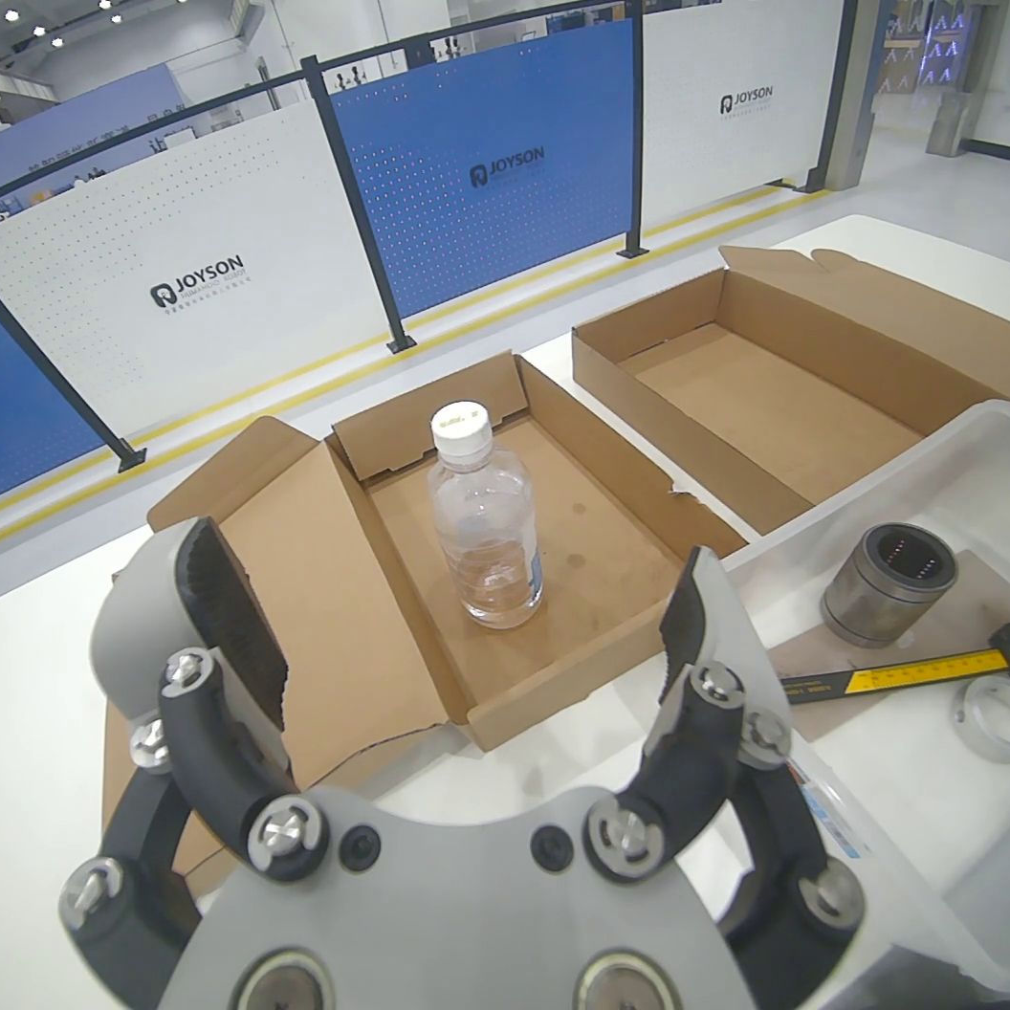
Suppose the image is rotated so its right edge becomes the top edge. Would the bottle at pixel 479,485 be above or below the metal cylinder at pixel 858,598?

below

If every pixel's x is replaced by the image width minus x, which side of the bottle at pixel 479,485 does the metal cylinder at pixel 858,598 land on, right or left?

left

